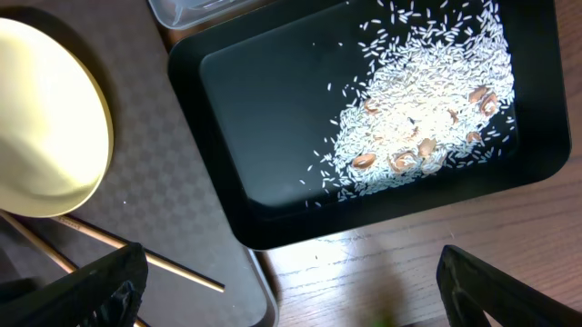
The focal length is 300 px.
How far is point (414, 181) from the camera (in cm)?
27.0
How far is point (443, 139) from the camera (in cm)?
25.7
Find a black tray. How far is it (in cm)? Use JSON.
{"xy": [255, 136], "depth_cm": 27.4}
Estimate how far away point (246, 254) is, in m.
0.306
